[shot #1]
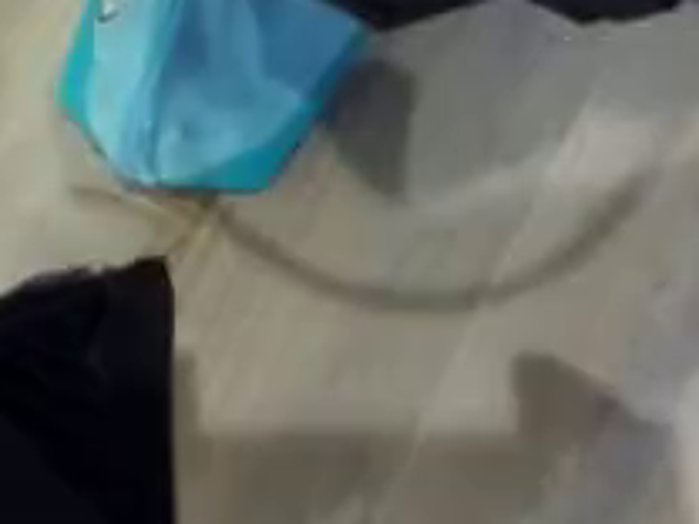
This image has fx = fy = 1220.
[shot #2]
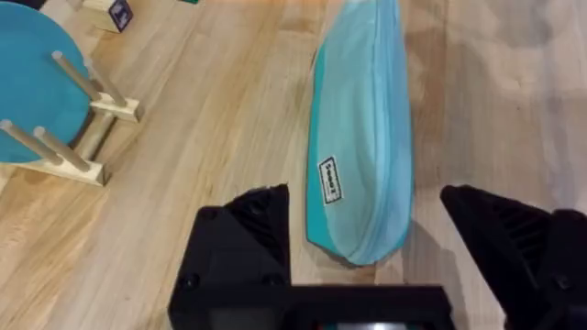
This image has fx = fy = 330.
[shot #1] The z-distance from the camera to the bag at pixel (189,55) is 33 cm.
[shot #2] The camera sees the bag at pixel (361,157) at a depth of 20 cm.
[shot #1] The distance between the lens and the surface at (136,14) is 35 cm.
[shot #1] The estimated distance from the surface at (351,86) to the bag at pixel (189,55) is 9 cm.
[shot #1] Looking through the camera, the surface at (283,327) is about 40 cm away.
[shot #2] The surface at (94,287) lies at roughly 25 cm from the camera.
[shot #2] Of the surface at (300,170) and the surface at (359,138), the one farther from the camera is the surface at (300,170).
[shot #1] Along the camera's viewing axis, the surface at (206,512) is 38 cm out.
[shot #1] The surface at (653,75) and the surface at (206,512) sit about 20 cm from each other.
